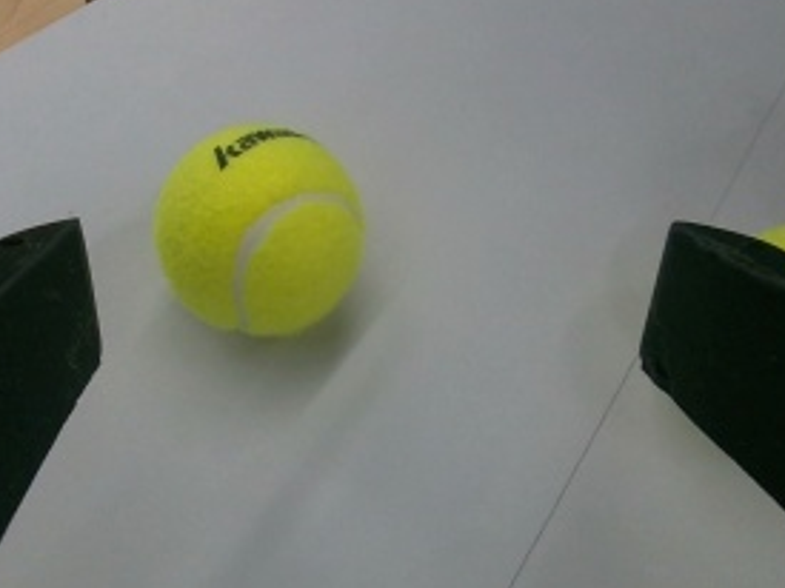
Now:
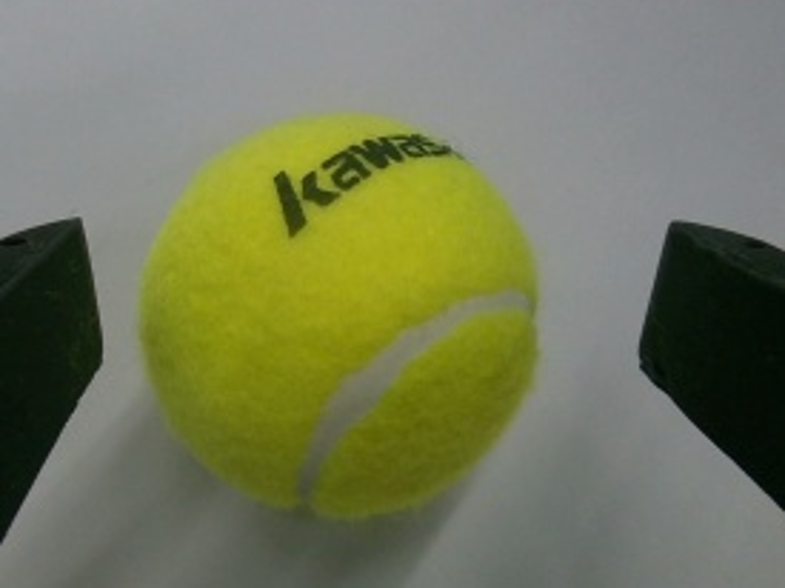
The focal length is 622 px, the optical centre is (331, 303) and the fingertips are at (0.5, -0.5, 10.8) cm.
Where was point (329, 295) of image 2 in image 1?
[238, 191]
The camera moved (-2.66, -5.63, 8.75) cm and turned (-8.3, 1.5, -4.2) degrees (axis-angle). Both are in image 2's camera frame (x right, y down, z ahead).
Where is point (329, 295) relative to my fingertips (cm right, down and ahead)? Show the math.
Match in image 1: (238, 191)
Lens distortion: small
Corrected for the turn = (238, 191) rotated by (8.3, -1.5, 4.2) degrees = (230, 87)
Shift in y = 87 - 295 = -208 px
Pixels from centre = 87 - 303 = -216 px
Depth = (focal length * move down - pixels from centre * move ahead) / shift = (622 * (-5.63) - (-216) * 8.75) / (-208) = (-3501.86 - (-1890)) / (-208) = -1611.86 / (-208) = 7.7 cm
Right of the camera = (x - centre x) * depth / focal length = (329 - 331) * 7.7 / 622 = 0.0 cm
Down from the camera = (y - centre y) * depth / focal length = (295 - 303) * 7.7 / 622 = -0.1 cm
Offset = (right, down, depth) - fingertips = (0.0, -0.1, 7.7) - (0.5, -0.5, 10.8) = (-0.5, 0.4, -3.1) cm
Between the fingers? maybe
